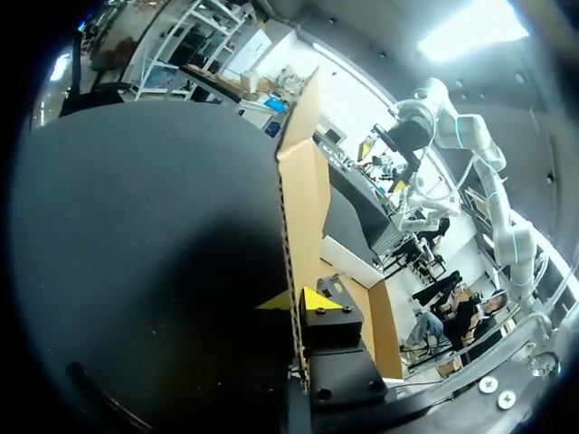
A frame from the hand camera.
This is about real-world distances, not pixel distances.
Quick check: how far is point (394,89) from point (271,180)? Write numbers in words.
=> four hundred seventy-five centimetres
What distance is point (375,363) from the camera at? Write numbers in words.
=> nineteen centimetres
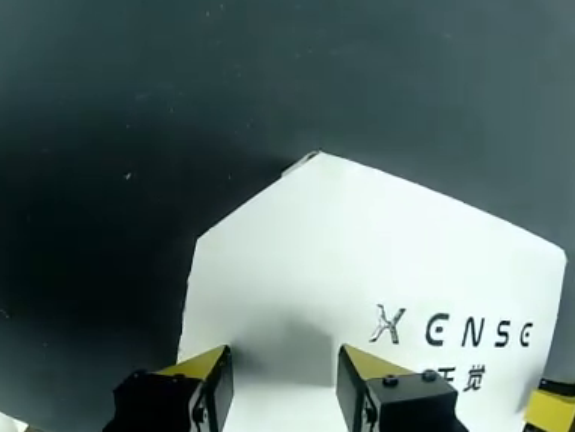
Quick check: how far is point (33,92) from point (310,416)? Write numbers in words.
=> twenty-two centimetres
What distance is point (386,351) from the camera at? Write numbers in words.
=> thirteen centimetres
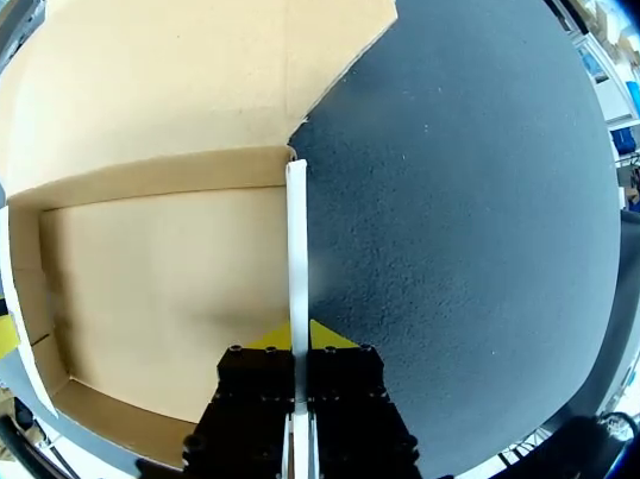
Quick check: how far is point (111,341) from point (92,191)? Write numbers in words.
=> nine centimetres
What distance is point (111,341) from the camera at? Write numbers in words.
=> ten centimetres
